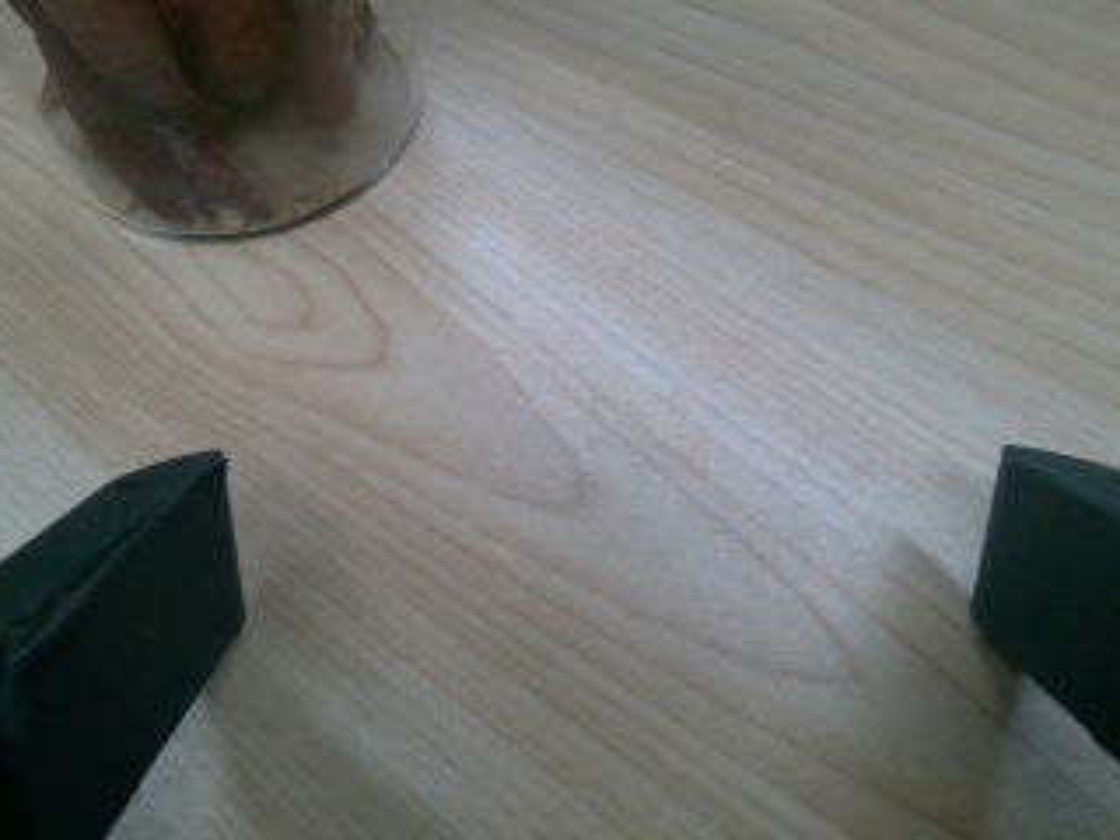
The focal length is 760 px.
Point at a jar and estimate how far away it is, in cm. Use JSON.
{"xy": [225, 110], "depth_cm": 10.6}
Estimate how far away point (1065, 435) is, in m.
0.106
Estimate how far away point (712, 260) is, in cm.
12.0
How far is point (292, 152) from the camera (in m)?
0.115
